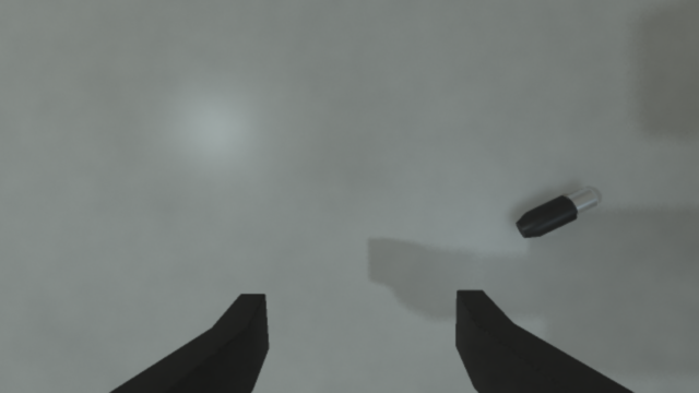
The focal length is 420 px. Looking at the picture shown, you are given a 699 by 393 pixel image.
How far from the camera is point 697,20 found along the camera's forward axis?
0.691ft

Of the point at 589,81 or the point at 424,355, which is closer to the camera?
the point at 589,81

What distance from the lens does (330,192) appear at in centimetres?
22.9

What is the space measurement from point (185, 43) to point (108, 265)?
0.131 m

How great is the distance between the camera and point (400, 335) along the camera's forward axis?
0.802 feet

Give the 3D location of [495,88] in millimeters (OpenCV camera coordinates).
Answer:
(75, -56, 218)

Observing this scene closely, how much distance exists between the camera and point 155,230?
23.4 cm

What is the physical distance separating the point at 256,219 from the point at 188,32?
103 millimetres

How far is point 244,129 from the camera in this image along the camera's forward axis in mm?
223

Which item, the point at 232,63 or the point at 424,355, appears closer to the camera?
the point at 232,63

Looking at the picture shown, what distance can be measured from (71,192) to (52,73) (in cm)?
6.3

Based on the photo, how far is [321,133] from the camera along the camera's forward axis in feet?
0.732

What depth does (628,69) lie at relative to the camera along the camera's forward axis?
21.5 cm

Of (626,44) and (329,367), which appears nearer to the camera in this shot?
(626,44)

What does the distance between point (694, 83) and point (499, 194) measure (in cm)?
11.2

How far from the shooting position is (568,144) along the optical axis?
0.731ft

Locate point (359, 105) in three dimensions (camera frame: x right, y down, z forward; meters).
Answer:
(0.005, -0.048, 0.220)
